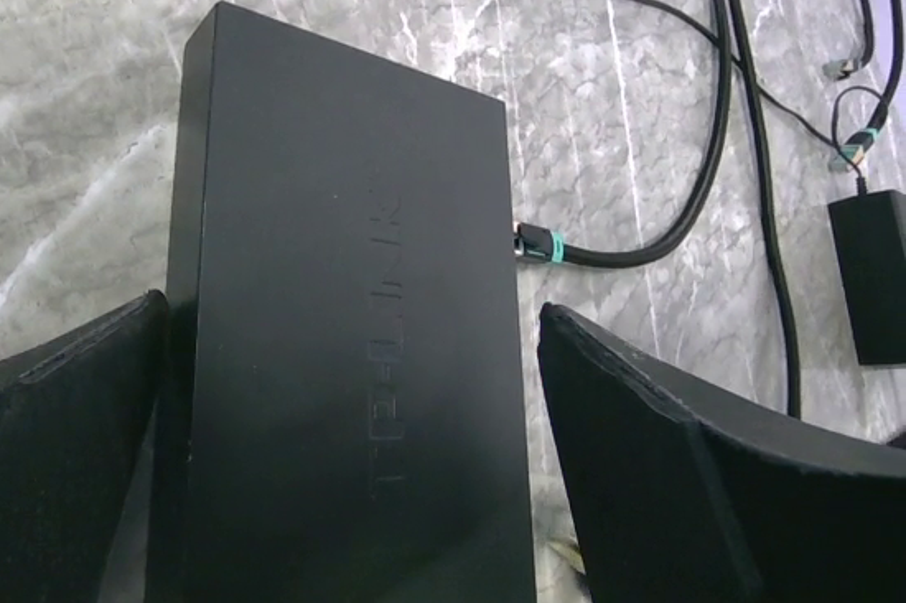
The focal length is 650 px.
Q1. How far is the fingertip position from the black adapter located at column 867, row 221? Measure in centimeters. Answer in JSON.
A1. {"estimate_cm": 39.7}

